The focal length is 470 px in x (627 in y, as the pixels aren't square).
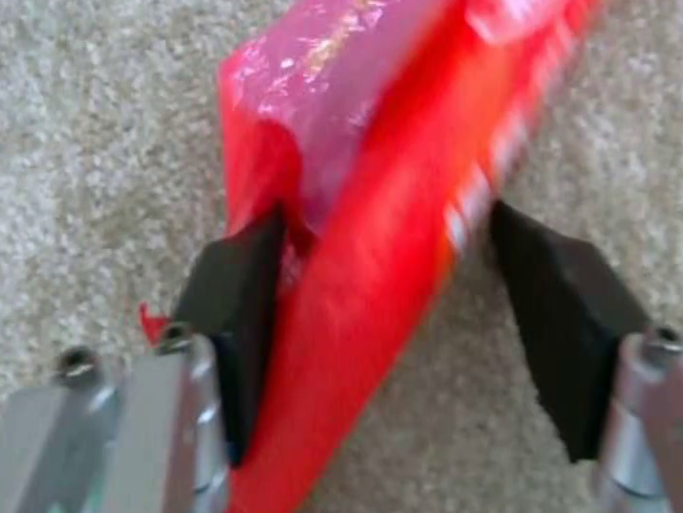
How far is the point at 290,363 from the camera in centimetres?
10.2

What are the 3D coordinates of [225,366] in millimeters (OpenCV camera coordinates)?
(-21, 15, 83)

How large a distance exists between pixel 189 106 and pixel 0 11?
0.254 feet

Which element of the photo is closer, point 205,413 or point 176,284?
point 205,413

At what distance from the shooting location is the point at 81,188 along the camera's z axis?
13.8 centimetres

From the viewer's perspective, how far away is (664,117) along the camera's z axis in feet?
0.392

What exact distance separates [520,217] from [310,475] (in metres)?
0.065

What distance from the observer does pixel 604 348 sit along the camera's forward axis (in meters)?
0.078

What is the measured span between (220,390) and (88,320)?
0.215 ft

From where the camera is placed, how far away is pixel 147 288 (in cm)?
12.9

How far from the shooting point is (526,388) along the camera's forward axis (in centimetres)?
11.2

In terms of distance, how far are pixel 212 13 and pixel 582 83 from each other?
11.2cm

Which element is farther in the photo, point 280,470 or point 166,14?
point 166,14

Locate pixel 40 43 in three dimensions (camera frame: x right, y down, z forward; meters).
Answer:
(-0.099, -0.053, 0.152)

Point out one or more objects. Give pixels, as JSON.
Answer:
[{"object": "red wrapper", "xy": [388, 183]}]

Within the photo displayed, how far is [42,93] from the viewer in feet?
0.483

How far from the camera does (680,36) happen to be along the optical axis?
124 millimetres
